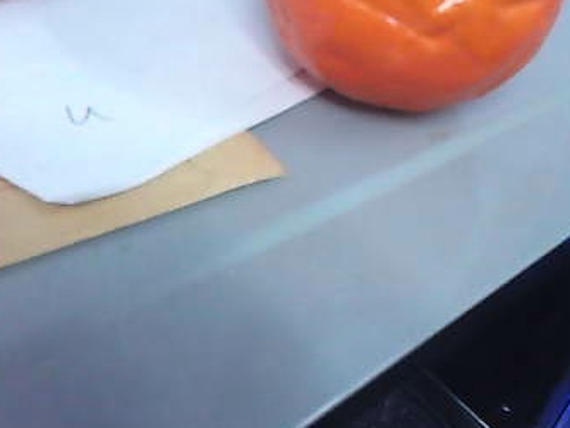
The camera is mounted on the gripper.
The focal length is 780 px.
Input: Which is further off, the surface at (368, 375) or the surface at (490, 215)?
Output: The surface at (490, 215)
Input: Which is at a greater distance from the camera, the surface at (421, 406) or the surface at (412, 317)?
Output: The surface at (421, 406)
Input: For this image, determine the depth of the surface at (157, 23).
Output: 21 cm
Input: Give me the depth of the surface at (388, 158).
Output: 19 cm
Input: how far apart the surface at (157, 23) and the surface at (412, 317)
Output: 11 cm
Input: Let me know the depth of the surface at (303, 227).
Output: 16 cm
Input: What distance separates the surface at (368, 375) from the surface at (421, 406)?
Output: 28 cm
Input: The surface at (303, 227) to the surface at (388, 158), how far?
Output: 3 cm
